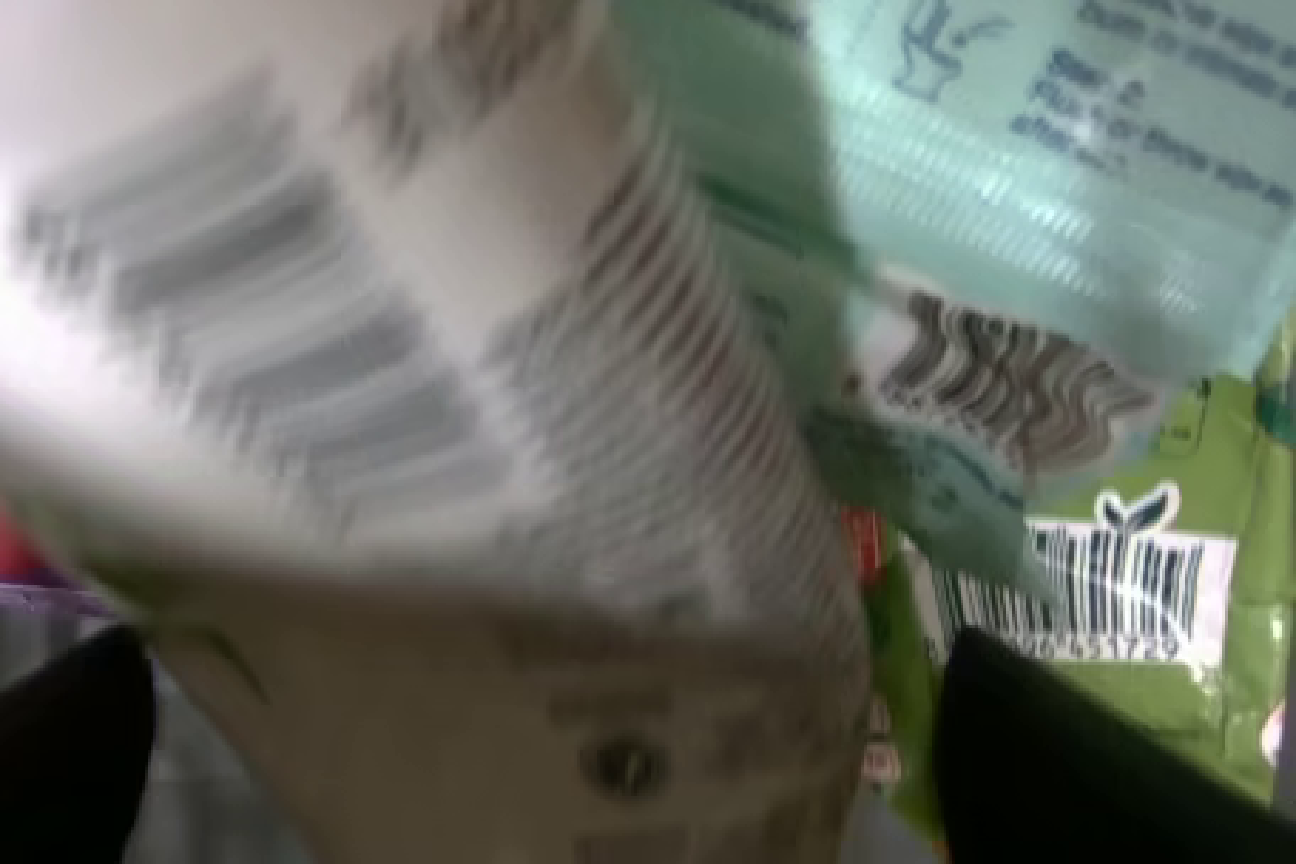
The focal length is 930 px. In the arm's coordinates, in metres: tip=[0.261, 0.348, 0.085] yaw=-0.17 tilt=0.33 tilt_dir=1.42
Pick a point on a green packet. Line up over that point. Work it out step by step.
Green packet: pixel (1163, 635)
Going straight down, the gripper lands at: (517, 681)
Error right in the image ≈ 0.081 m
Error up in the image ≈ -0.002 m
Image right, in the arm's axes = (cos(yaw), sin(yaw)) = (cos(-0.17), sin(-0.17)) = (0.986, -0.169)
Image up, in the arm's axes = (-sin(yaw), cos(yaw)) = (0.169, 0.986)
Move = error right * image right + error up * image up = 0.081 * (0.986, -0.169) + (-0.002) * (0.169, 0.986) = (0.080, -0.016) m
Target = tip + move = (0.261, 0.348) + (0.080, -0.016) = (0.341, 0.332) m
Distance to move = sqrt(0.080^2 + (-0.016)^2) = 0.082 m
Lined up before the move (within 0.02 m)? 0.082 >= 0.02, so no
